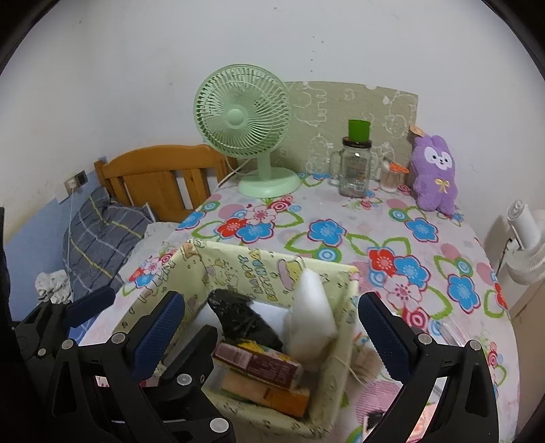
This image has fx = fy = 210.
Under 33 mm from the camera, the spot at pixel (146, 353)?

no

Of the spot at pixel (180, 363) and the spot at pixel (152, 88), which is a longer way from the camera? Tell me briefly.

That's the spot at pixel (152, 88).

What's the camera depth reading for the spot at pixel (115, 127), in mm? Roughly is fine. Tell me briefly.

Its depth is about 734 mm.

